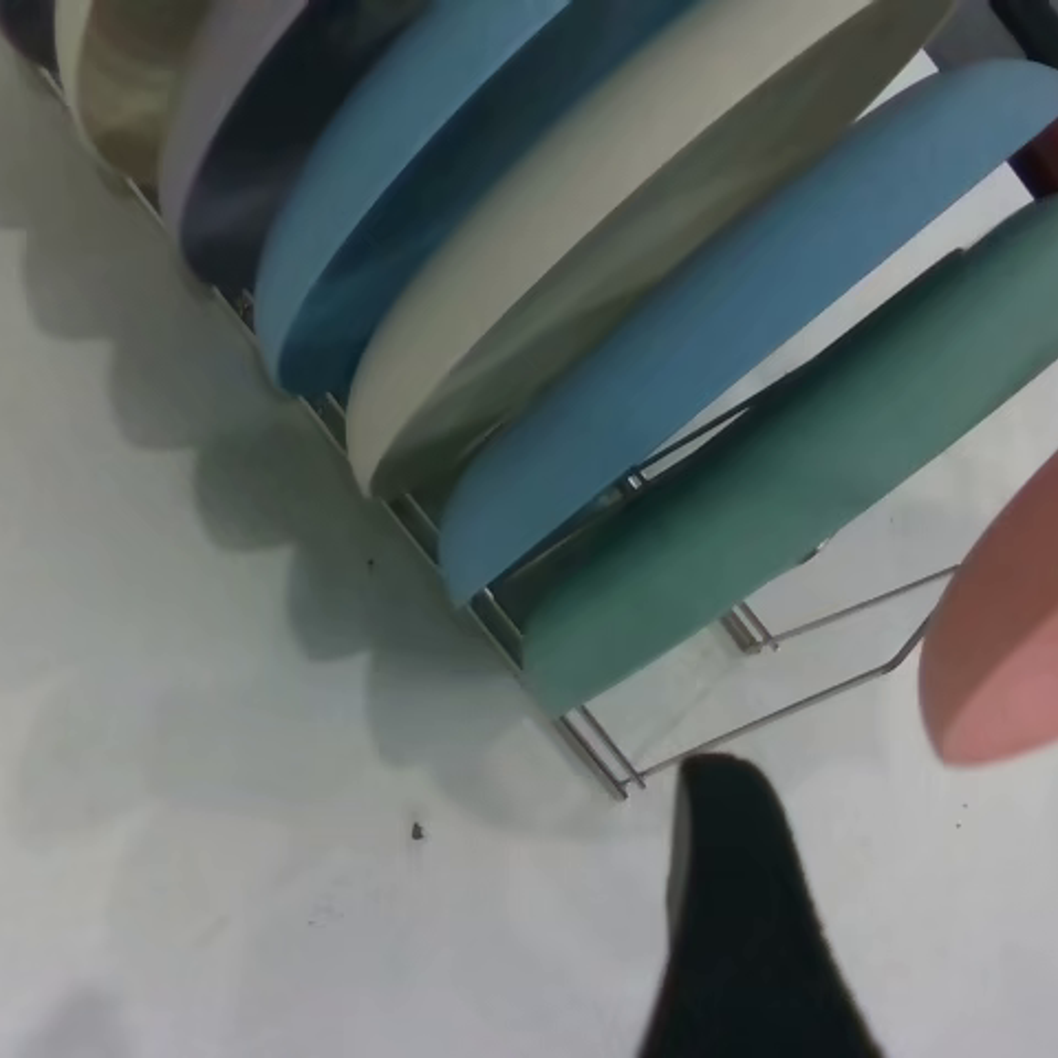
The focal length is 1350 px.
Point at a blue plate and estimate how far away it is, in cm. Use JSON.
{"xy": [922, 148], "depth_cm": 26.1}
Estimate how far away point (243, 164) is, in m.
0.30
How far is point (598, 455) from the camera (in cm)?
27.4
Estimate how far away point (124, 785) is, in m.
0.32
